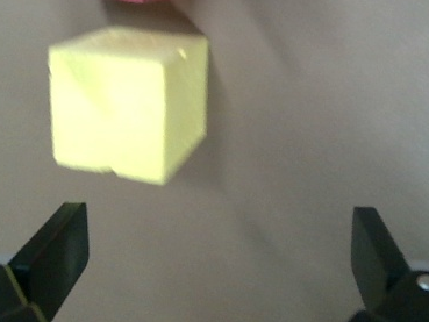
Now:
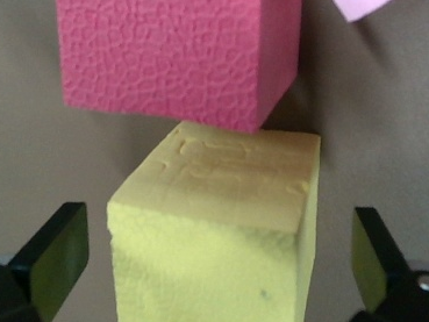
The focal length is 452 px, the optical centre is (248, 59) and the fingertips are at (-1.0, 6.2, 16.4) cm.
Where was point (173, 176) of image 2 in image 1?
[97, 43]
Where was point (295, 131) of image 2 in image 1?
[191, 34]
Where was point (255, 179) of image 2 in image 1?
[150, 48]
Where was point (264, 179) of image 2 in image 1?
[156, 48]
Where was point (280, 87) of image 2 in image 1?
out of view
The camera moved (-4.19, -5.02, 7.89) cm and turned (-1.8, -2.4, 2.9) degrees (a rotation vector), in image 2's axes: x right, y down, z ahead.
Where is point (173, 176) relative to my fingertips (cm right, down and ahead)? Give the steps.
Match in image 1: (97, 43)
Lens distortion: small
Without the rotation = (97, 43) rotated by (1.8, 2.4, -2.9) degrees = (117, 36)
Shift in y = 36 - 176 = -140 px
Pixels from centre = 36 - 59 = -23 px
Depth = (focal length * move down - pixels from centre * move ahead) / shift = (452 * (-5.02) - (-23) * 7.89) / (-140) = (-2269.04 - (-181.47)) / (-140) = -2087.57 / (-140) = 14.9 cm
Right of the camera = (x - centre x) * depth / focal length = (173 - 248) * 14.9 / 452 = -2.5 cm
Down from the camera = (y - centre y) * depth / focal length = (176 - 59) * 14.9 / 452 = 3.9 cm
From the fingertips = (right, down, depth) - fingertips = (-2.5, 3.9, 14.9) - (-1.0, 6.2, 16.4) = (-1.5, -2.3, -1.5) cm
Would the fingertips close on that exact spot? no
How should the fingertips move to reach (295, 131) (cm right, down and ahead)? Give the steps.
Match in image 1: (191, 34)
Lens distortion: small
Without the rotation = (191, 34) rotated by (1.8, 2.4, -2.9) degrees = (208, 22)
Shift in y = 22 - 131 = -109 px
Pixels from centre = 22 - 59 = -37 px
Depth = (focal length * move down - pixels from centre * move ahead) / shift = (452 * (-5.02) - (-37) * 7.89) / (-109) = (-2269.04 - (-291.93)) / (-109) = -1977.11 / (-109) = 18.1 cm
Right of the camera = (x - centre x) * depth / focal length = (295 - 248) * 18.1 / 452 = 1.9 cm
Down from the camera = (y - centre y) * depth / focal length = (131 - 59) * 18.1 / 452 = 2.9 cm
From the fingertips = (right, down, depth) - fingertips = (1.9, 2.9, 18.1) - (-1.0, 6.2, 16.4) = (2.9, -3.3, 1.7) cm
Would the fingertips close on that exact spot? no
